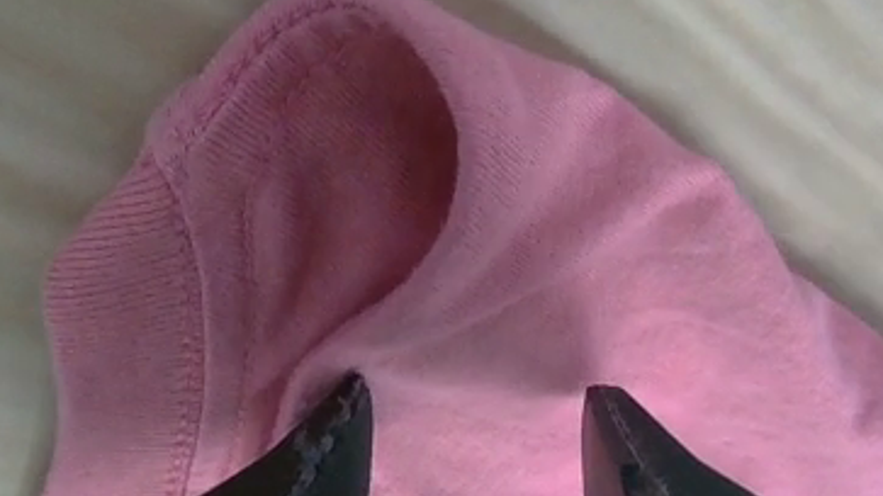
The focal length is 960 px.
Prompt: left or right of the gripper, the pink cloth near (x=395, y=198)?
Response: For the pink cloth near (x=395, y=198), it's left.

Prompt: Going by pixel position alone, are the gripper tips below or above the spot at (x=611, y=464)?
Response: In the picture, the gripper tips are above the spot at (x=611, y=464).

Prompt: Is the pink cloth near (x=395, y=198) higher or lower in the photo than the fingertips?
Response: In the photo, the pink cloth near (x=395, y=198) appears higher than the fingertips.

